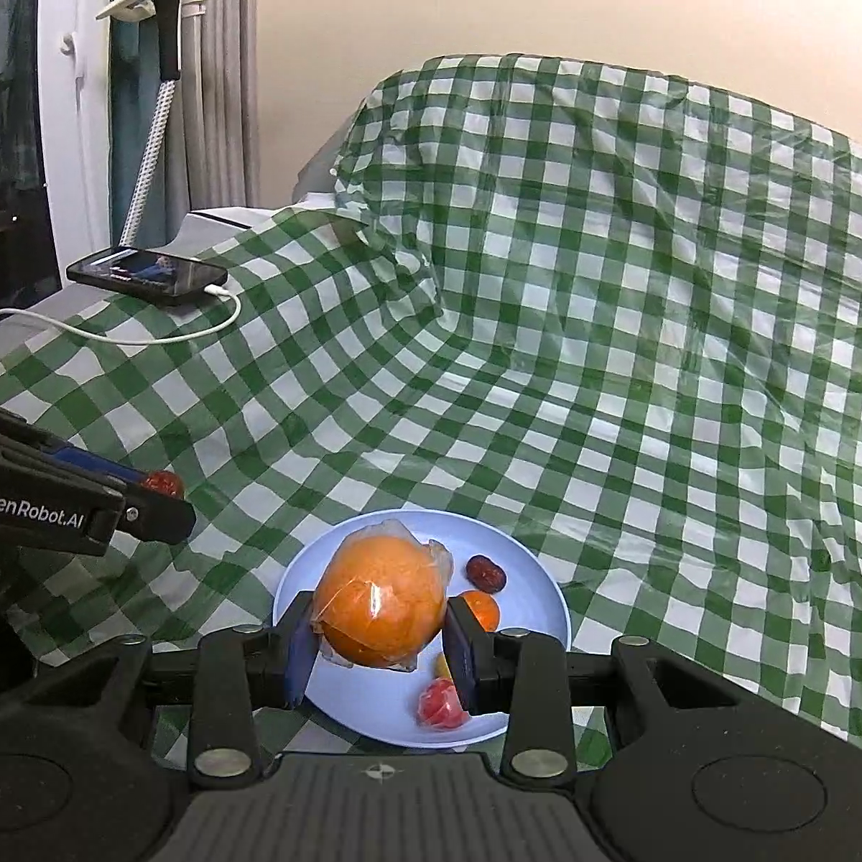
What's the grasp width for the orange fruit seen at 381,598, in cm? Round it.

Somewhere near 3 cm.

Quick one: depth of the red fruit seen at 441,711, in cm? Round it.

29 cm from the camera.

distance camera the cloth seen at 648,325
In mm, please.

Somewhere near 593 mm.

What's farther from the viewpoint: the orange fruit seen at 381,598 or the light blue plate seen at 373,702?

Looks like the light blue plate.

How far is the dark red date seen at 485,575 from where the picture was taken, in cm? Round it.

I'd say 39 cm.

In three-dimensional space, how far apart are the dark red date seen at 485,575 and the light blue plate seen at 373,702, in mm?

About 128 mm, straight-line.

